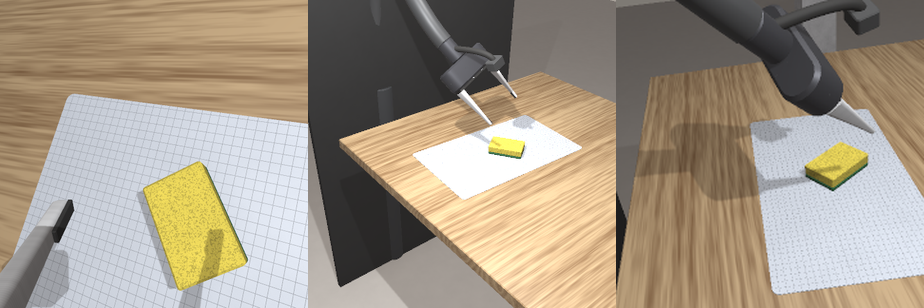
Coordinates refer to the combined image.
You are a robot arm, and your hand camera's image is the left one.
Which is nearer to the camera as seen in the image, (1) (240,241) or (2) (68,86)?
(1) (240,241)

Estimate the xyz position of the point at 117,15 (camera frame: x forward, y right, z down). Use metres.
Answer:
(0.355, -0.044, -0.171)

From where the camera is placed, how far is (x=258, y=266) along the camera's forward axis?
22.7 centimetres

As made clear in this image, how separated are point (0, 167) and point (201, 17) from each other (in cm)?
29.7

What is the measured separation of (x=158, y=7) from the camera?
333 millimetres

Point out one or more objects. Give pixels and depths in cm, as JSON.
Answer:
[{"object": "sponge", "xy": [194, 227], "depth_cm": 23.1}]

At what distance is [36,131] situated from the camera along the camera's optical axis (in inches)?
14.06

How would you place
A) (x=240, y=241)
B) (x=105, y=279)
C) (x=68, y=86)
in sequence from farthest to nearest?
(x=68, y=86)
(x=105, y=279)
(x=240, y=241)

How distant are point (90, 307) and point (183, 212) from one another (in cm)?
13.3

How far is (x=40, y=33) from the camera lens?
0.400 m

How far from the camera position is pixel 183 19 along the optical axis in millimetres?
316

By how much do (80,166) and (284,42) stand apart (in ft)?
0.798

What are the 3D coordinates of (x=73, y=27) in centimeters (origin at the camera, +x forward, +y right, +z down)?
(37.8, -10.4, -16.4)

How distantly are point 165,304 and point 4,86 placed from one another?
13.43 inches

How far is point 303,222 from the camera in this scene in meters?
0.222

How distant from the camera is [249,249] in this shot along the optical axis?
0.232m

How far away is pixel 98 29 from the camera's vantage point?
361 millimetres
